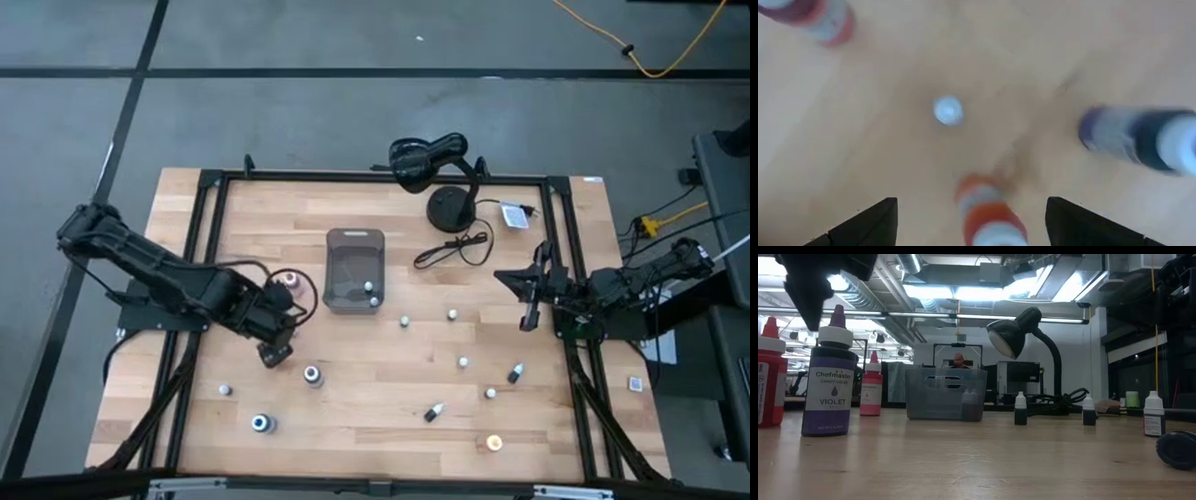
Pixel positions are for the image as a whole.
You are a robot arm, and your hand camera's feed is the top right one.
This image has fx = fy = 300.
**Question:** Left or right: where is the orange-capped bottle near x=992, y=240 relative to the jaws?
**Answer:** right

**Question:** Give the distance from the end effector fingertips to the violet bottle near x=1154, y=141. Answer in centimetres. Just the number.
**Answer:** 11.4

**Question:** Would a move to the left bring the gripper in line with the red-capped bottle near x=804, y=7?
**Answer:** yes

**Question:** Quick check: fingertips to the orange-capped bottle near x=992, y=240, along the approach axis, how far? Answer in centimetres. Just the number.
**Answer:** 3.0

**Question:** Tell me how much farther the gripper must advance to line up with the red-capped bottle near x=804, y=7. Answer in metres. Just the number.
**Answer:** 0.064

